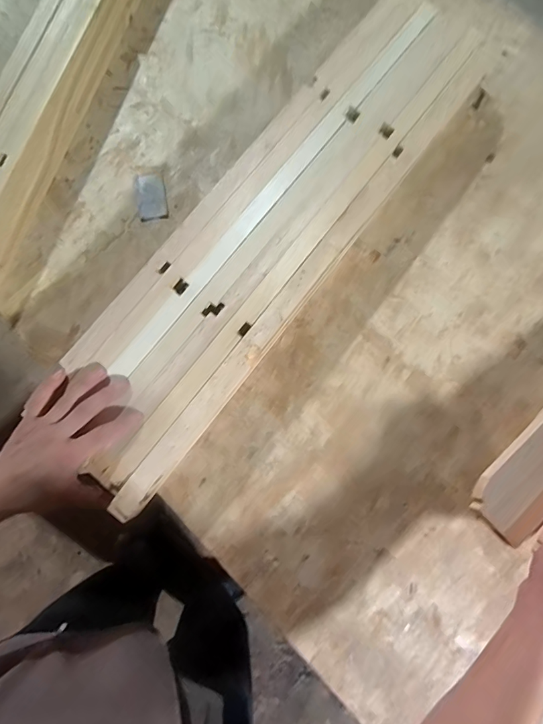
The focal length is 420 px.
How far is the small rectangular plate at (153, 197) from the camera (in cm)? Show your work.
Endpoints: (148, 172), (154, 220)
Real size: about 7.2 cm
Apparent size = sqrt((154 - 148)^2 + (220 - 172)^2) = 48 px
Depth = focal length * real size / apparent size = 420 * 7.2 / 48 = 63.0 cm
